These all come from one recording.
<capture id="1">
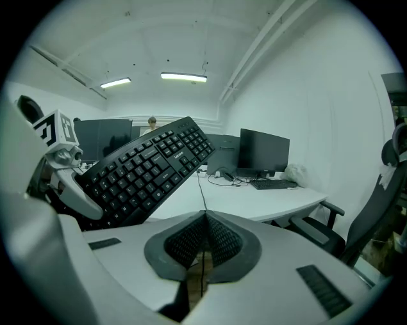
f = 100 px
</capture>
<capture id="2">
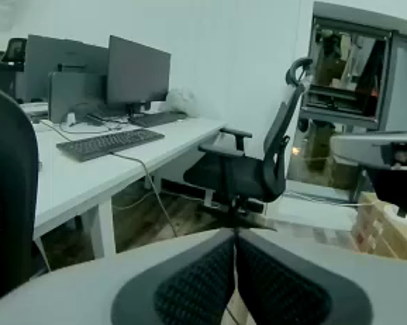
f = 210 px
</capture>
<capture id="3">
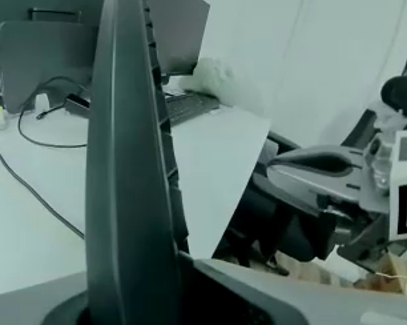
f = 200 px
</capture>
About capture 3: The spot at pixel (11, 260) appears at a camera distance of 17 centimeters.
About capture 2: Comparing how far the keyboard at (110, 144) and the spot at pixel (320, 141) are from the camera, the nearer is the keyboard at (110, 144).
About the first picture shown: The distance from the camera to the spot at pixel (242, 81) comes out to 222 centimeters.
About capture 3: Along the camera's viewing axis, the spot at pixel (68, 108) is 49 centimeters out.
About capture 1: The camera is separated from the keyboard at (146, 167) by 17 centimeters.
